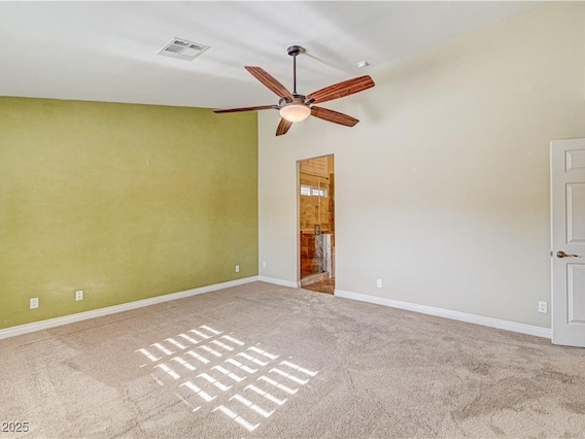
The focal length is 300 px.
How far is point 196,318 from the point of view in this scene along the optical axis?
156 inches

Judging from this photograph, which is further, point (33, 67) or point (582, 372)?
point (33, 67)

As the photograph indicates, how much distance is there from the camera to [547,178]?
3103 mm

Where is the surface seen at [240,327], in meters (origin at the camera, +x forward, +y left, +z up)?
(3.63, 0.63, -1.31)

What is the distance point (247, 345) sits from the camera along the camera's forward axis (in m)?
3.10

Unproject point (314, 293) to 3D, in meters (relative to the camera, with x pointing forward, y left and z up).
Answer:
(5.14, -0.39, -1.27)

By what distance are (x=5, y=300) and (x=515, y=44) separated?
255 inches

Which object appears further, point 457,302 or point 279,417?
point 457,302

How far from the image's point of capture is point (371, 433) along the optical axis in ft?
5.91

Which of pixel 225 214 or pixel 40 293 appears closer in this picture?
pixel 40 293

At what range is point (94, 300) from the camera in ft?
13.5

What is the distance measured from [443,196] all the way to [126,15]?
379cm

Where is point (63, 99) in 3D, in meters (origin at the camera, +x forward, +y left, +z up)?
(3.86, 2.92, 1.53)

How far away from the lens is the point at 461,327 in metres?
3.44

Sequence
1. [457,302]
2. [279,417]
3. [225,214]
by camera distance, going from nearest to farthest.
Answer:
[279,417], [457,302], [225,214]

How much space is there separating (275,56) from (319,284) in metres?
4.04

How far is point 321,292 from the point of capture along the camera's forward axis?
5.23 m

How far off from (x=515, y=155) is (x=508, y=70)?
964 millimetres

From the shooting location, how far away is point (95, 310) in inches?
162

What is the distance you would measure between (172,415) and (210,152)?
424 centimetres

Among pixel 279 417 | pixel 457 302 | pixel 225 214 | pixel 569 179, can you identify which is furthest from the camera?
pixel 225 214

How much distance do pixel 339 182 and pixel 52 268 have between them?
411cm

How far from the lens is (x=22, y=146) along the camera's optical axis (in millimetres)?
3596
